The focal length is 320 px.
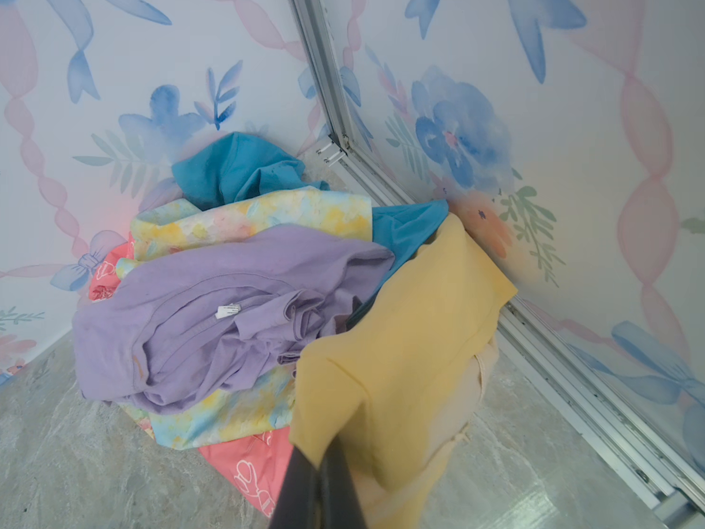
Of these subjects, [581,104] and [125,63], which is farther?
[125,63]

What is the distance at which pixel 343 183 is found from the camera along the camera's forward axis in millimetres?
565

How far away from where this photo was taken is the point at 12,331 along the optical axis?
506mm

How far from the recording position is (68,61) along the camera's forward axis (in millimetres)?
342

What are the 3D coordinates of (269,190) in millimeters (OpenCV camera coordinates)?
(-134, -109, 491)

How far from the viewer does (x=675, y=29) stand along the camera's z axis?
17.3 cm

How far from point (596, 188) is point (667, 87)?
0.08 metres

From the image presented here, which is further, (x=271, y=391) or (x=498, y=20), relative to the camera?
(x=271, y=391)

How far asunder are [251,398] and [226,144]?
0.38m

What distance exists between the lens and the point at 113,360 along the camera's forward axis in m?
0.35

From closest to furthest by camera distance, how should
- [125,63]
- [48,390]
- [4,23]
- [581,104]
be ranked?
[581,104], [4,23], [125,63], [48,390]

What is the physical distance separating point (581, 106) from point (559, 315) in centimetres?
25.6

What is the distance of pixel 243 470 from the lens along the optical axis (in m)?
0.37

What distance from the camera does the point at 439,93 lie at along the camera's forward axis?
0.35 metres

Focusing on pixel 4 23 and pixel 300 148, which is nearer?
pixel 4 23

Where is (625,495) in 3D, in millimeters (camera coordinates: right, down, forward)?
(259, 206, 337)

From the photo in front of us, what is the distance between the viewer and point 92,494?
1.388ft

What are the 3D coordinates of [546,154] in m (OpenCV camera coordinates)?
(0.158, -0.085, 0.282)

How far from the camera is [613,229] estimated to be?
0.894 feet

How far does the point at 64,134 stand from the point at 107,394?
0.32m

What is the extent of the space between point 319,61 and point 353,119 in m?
0.12

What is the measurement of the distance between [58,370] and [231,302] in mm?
429

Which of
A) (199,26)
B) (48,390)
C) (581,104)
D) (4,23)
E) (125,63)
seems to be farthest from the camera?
(48,390)
